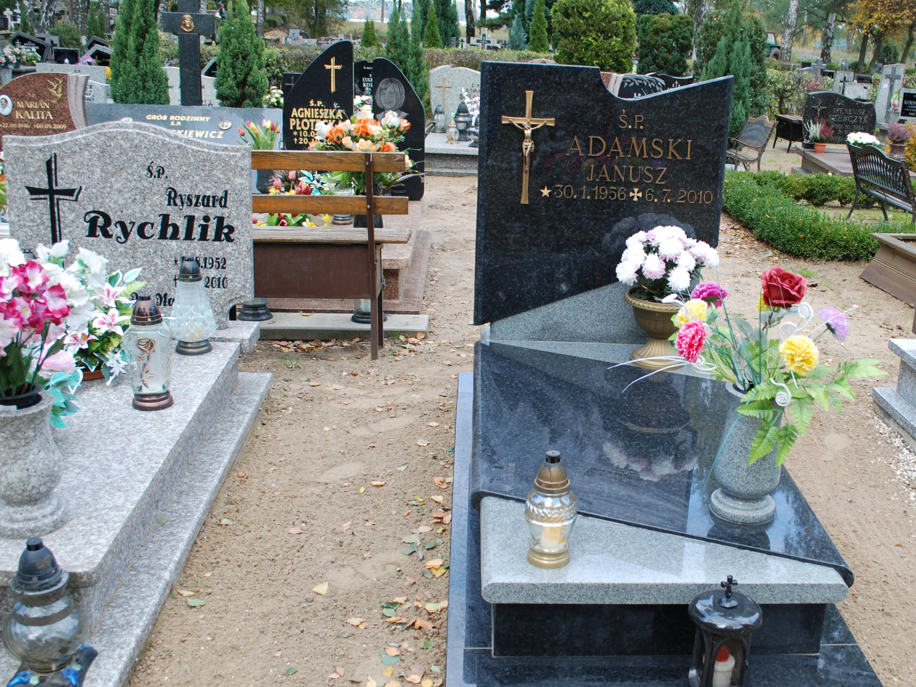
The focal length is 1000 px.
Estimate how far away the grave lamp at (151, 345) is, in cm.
315.1
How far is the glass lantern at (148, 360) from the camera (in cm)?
315.1
